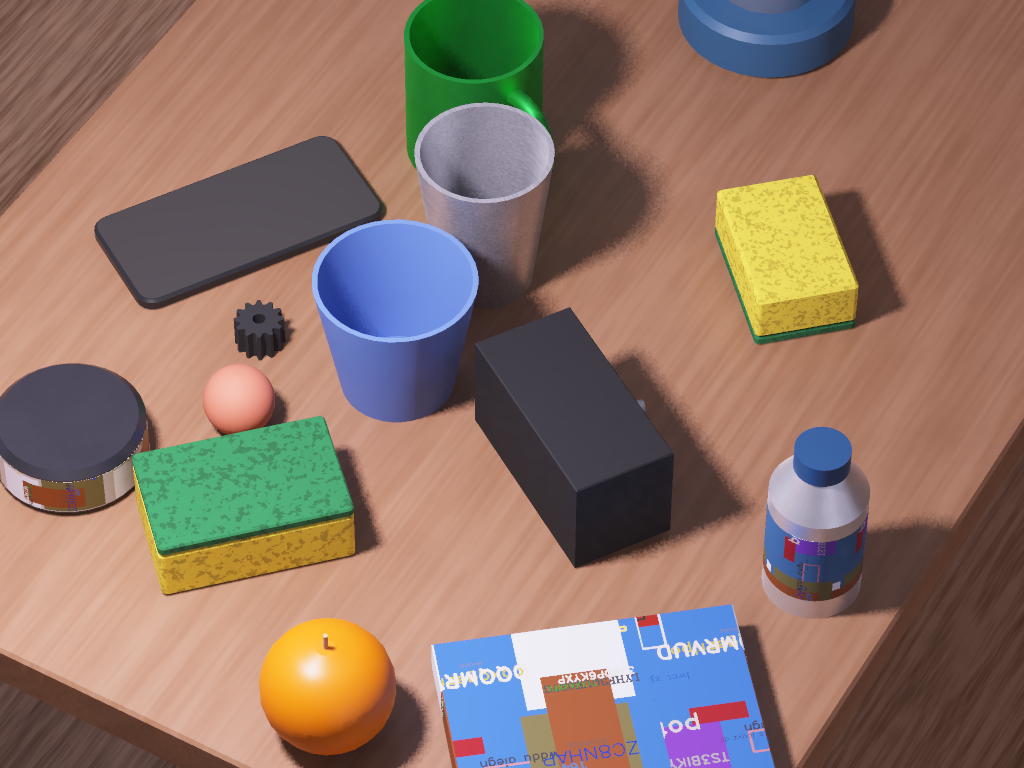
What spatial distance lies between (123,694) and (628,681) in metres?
0.27

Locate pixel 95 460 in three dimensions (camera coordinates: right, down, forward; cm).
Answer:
(-22.4, 4.1, 225.6)

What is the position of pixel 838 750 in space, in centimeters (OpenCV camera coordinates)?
(23.0, 25.8, 294.4)

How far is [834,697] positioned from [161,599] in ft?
1.19

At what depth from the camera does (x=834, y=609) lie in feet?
7.31

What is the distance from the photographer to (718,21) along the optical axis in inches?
97.72

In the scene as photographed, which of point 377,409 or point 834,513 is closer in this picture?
point 834,513

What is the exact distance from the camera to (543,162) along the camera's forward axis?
7.671 feet

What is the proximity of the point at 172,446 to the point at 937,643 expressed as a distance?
0.91m

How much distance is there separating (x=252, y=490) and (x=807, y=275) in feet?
1.13

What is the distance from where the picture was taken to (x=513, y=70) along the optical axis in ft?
7.80

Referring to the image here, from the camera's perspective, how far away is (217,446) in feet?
7.40

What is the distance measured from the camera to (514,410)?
7.384ft

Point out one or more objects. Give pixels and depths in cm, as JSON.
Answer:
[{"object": "cup", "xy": [395, 315], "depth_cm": 234.8}, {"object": "gear", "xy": [259, 330], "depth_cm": 233.9}]

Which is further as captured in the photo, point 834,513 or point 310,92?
point 310,92

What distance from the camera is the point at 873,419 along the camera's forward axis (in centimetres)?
232.3

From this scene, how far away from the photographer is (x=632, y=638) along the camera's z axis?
2.20m
